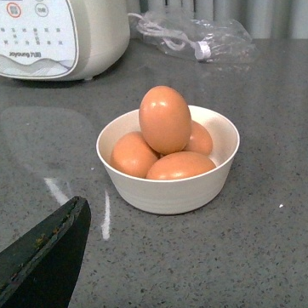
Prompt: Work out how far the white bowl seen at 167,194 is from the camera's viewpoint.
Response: Around 10 in

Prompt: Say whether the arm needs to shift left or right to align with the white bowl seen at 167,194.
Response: Left

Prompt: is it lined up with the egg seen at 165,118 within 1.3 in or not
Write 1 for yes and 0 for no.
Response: 0

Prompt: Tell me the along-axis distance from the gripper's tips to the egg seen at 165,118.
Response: Around 6 in

